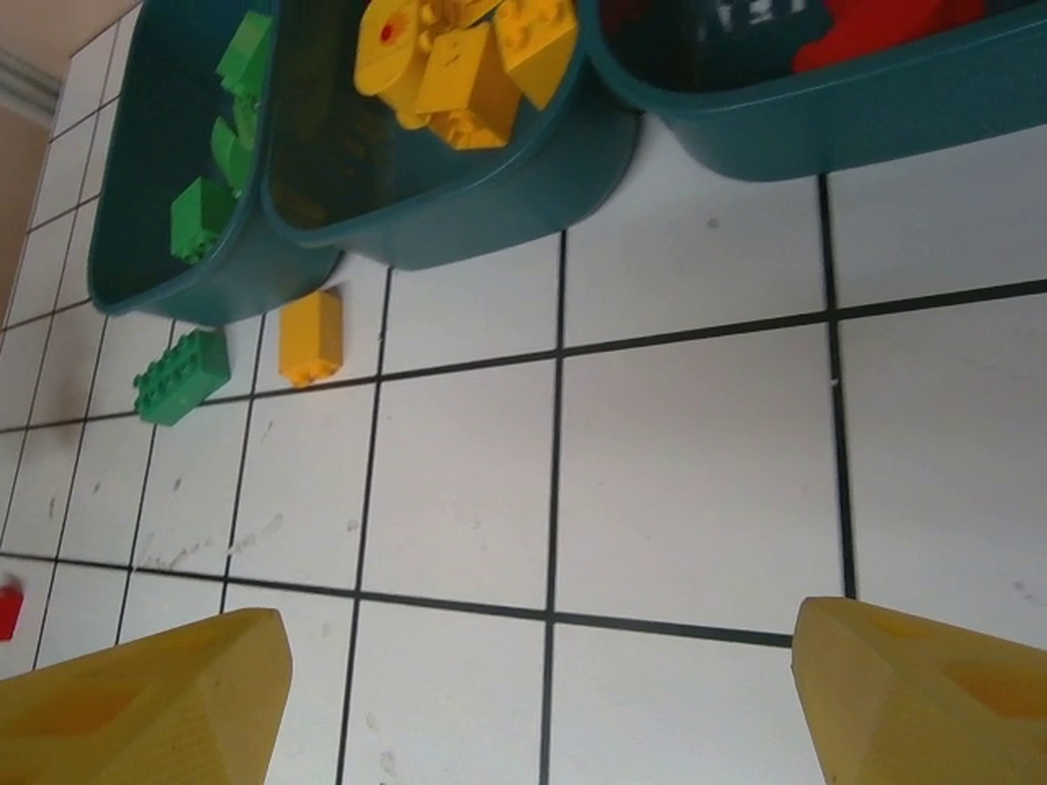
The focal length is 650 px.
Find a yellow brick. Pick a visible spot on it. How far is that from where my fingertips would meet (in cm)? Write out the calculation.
Where the fingertips would meet: pixel (537, 637), depth: about 9.3 cm
Yellow brick: pixel (311, 322), depth: about 32.5 cm
Forward = object depth - fingertip depth = 32.5 - 9.3 = 23.2 cm
Right of the fingertips: about -10.8 cm
Down from the fingertips: about -7.3 cm
Total distance = sqrt(forward^2 + right^2 + down^2) = sqrt(23.2^2 + (-10.8)^2 + (-7.3)^2) = 26.6 cm
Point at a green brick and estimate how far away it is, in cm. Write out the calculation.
Pixel: (175, 383)
Opposite edges: (139, 414), (225, 342)
Size in the image = sqrt((225 - 139)^2 + (414 - 342)^2) = 112 px
True size: about 6.8 cm
Distance = focal length * true size / size in the image = 650 * 6.8 / 112 = 39.5 cm
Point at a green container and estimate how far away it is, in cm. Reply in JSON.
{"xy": [758, 121], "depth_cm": 17.2}
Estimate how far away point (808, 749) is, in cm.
18.2
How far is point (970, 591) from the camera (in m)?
0.170
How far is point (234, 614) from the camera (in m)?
0.085
